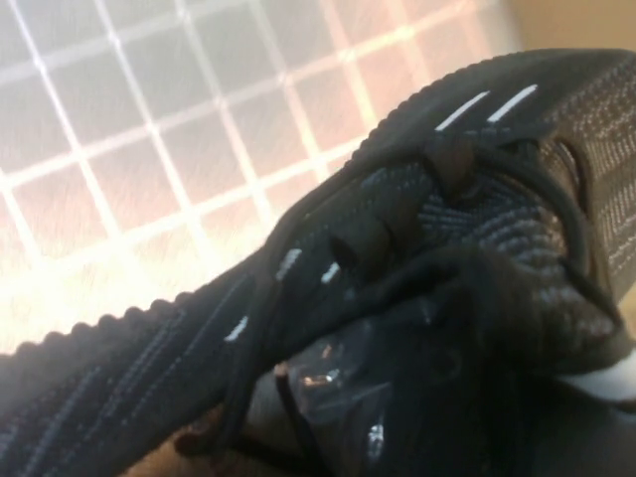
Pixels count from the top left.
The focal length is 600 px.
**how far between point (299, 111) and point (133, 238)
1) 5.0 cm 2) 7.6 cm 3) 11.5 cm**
3)

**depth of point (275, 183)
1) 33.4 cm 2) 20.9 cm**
1)

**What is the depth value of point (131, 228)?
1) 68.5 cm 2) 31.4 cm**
2)

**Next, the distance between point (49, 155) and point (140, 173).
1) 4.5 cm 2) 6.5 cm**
1)

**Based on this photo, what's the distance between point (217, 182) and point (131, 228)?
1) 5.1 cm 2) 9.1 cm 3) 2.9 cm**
1)

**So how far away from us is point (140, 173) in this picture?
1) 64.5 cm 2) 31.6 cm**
2)

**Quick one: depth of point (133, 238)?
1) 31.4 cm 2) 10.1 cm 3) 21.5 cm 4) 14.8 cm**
1)

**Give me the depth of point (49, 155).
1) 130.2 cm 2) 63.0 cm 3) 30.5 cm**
3)

